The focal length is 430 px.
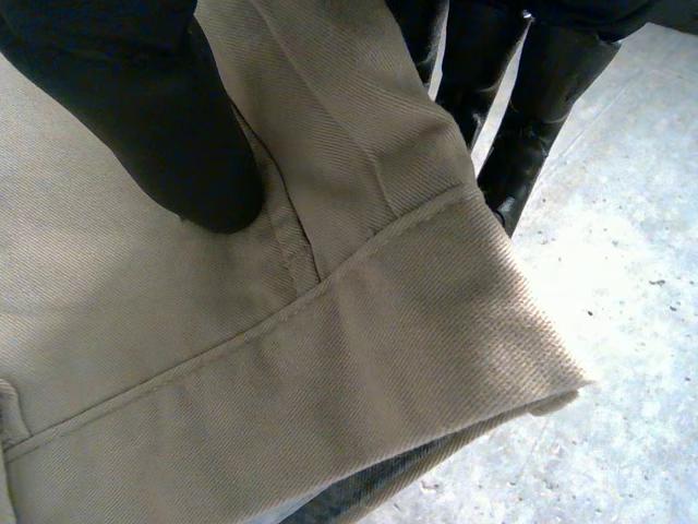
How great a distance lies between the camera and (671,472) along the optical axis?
587mm

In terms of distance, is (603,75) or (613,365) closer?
(613,365)

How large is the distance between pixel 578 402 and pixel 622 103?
0.71 metres

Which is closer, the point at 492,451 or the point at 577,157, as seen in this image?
the point at 492,451

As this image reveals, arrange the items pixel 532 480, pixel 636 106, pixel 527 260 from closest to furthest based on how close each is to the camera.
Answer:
pixel 532 480 → pixel 527 260 → pixel 636 106

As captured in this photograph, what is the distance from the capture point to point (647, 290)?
2.394 ft

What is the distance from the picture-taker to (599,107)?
3.200 ft

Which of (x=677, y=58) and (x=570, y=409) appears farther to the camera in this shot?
(x=677, y=58)

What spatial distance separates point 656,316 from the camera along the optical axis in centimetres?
70.4

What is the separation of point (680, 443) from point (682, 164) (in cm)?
55.8

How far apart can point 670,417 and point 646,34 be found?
38.40 inches

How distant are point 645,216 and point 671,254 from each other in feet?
0.29

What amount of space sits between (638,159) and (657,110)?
163 millimetres

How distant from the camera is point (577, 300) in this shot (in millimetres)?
738

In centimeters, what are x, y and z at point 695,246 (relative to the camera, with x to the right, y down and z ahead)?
(62.6, -2.2, 76.1)

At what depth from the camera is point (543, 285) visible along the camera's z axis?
2.501 ft

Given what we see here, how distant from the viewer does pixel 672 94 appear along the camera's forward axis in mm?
962

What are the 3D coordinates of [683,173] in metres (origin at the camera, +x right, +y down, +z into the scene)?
(0.673, -0.170, 0.847)

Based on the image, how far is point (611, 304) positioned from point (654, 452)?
0.765ft

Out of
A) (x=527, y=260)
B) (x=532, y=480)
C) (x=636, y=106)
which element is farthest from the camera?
(x=636, y=106)

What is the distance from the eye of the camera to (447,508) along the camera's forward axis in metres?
0.60

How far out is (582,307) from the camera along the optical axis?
0.73m

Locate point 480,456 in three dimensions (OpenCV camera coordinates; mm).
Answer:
(199, 291, 628)
